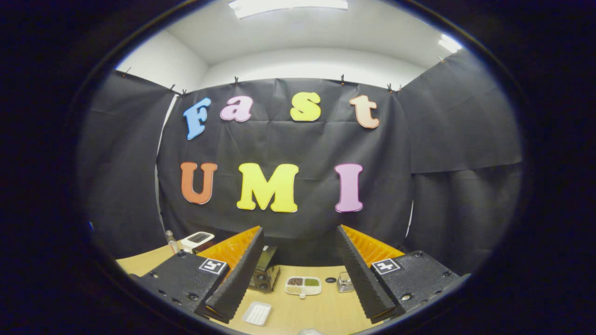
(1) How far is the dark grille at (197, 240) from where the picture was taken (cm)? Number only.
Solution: 57.7
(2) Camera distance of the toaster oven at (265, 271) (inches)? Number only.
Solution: 16.1
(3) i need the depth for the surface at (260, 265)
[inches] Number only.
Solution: 17.1
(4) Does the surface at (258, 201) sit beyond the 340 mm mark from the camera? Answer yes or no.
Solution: Yes
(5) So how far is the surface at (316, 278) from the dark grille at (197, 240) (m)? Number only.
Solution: 0.671
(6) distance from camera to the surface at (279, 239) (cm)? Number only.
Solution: 76.8
